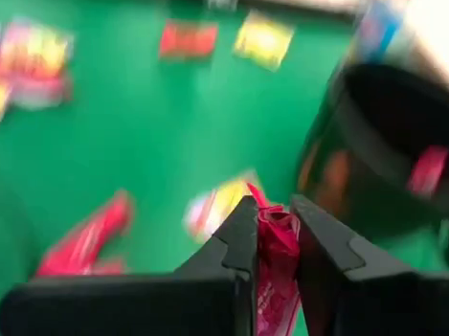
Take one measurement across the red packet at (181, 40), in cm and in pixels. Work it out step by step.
Actual span ≈ 7.6 cm
Opposite edges: (160, 39), (214, 42)
Span in the image = √((214 - 160)² + (42 - 39)²) = 54 px
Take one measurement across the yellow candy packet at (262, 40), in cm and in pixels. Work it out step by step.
Actual span ≈ 8.4 cm
Opposite edges: (239, 30), (286, 51)
Span in the image = √((286 - 239)² + (51 - 30)²) = 51 px
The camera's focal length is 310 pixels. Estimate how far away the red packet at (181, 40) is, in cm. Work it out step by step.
Distance from the camera = focal length · actual span / span in the image = 310 · 7.6 / 54 = 43.6 cm
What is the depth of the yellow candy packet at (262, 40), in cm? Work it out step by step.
Distance from the camera = focal length · actual span / span in the image = 310 · 8.4 / 51 = 51.1 cm
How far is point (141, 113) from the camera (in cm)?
36.2
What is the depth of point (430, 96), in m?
0.332
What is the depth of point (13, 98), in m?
0.331
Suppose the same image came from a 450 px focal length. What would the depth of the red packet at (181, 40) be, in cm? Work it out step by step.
Distance from the camera = focal length · actual span / span in the image = 450 · 7.6 / 54 = 63.3 cm
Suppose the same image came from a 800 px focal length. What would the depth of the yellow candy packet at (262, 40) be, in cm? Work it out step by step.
Distance from the camera = focal length · actual span / span in the image = 800 · 8.4 / 51 = 131.8 cm
